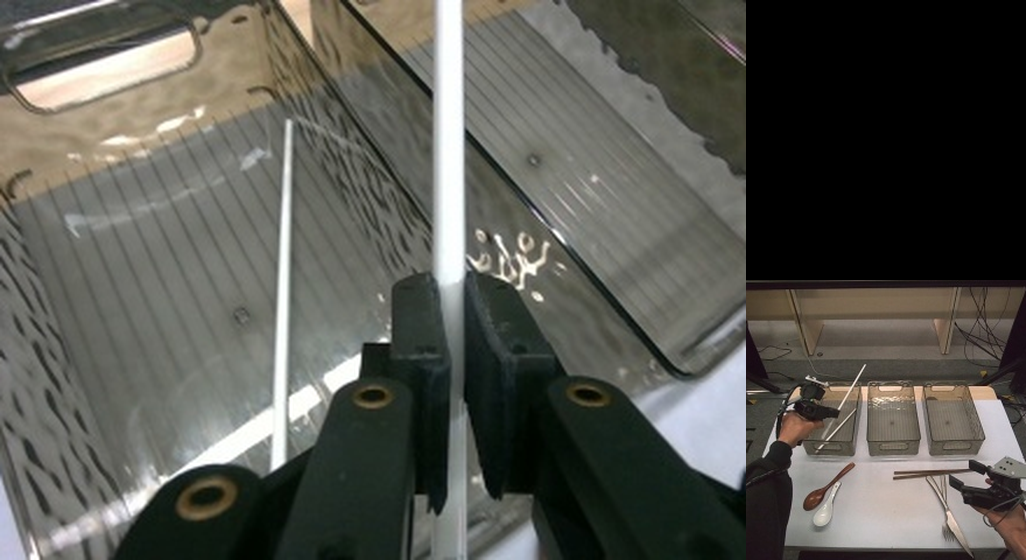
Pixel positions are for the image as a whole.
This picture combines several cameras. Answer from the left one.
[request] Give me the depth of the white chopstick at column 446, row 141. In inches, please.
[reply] 3.4 in
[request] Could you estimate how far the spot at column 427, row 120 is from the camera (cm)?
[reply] 22.3 cm
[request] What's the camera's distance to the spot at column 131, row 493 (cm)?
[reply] 21.7 cm
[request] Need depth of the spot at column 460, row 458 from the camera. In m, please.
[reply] 0.091 m
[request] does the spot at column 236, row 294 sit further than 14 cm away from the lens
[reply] yes
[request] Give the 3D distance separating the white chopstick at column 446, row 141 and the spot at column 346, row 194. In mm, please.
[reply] 184 mm
